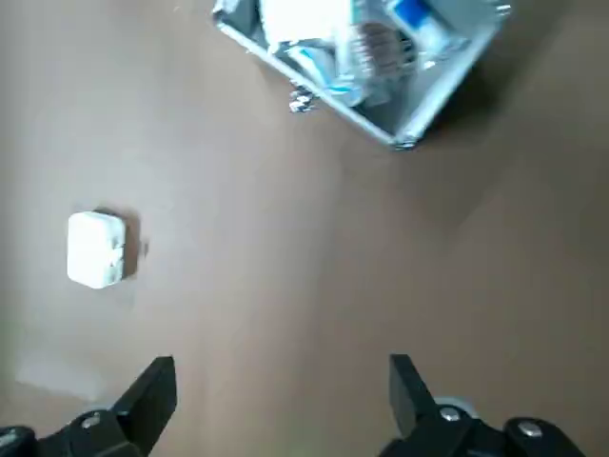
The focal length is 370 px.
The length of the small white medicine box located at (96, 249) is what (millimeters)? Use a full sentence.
Judging from the image, the small white medicine box located at (96, 249) is about 120 millimeters long.
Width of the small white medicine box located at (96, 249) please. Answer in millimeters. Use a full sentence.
To fit around the small white medicine box located at (96, 249), the fingers should spread 79 millimeters.
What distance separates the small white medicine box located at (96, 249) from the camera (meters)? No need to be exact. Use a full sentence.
From the lens, the small white medicine box located at (96, 249) is about 0.55 meters away.
